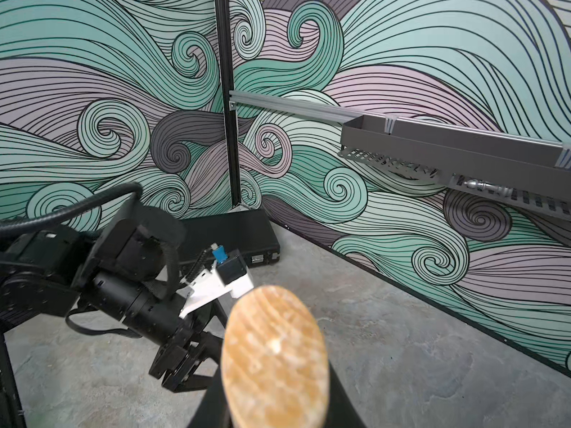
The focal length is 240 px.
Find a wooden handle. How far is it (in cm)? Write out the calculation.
Position in the image: (268, 365)
Opposite edges: (221, 358), (327, 358)
Span in the image = 327 - 221 = 106 px
True span ~ 3.2 cm
Distance from the camera = focal length * true span / span in the image = 240 * 3.2 / 106 = 7.2 cm
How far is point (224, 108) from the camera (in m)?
0.857
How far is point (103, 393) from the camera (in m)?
0.443
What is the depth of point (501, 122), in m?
0.441
